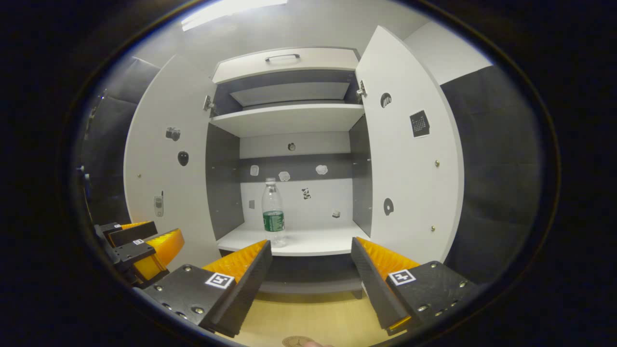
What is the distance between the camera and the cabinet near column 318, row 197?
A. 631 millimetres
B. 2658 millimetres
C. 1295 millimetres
A
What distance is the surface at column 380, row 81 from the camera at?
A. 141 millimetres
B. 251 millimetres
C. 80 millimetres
B
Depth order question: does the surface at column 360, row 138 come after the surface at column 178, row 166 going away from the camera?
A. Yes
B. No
A
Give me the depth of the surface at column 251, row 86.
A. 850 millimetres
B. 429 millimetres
B
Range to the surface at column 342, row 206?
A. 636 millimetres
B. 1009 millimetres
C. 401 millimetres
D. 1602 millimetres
A
